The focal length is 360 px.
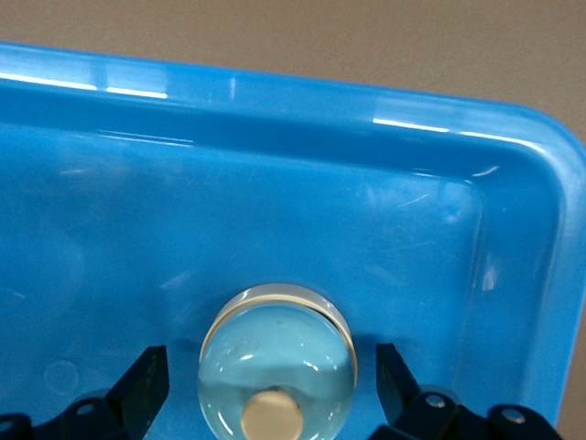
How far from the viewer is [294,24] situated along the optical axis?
14.0 centimetres

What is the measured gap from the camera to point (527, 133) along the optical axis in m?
0.111

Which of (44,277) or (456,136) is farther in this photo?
(44,277)

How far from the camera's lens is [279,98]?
110 mm

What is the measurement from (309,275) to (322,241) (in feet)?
0.051

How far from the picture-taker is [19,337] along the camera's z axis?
155 millimetres

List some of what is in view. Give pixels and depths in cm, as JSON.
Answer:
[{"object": "bell", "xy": [276, 369], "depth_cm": 11.8}]

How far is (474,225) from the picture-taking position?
0.143 meters

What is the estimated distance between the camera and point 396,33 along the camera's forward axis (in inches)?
5.50

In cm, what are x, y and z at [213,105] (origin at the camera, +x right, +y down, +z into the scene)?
(-2.6, -3.7, 11.2)

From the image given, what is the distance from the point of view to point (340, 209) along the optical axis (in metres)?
0.145

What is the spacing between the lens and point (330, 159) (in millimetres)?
140

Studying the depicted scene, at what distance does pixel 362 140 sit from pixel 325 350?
7.4cm

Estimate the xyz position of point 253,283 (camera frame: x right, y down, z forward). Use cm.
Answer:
(-1.8, 2.6, 15.0)

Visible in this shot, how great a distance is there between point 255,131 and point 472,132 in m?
0.071

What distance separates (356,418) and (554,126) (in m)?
0.137

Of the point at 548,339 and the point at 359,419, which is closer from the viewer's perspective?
the point at 548,339
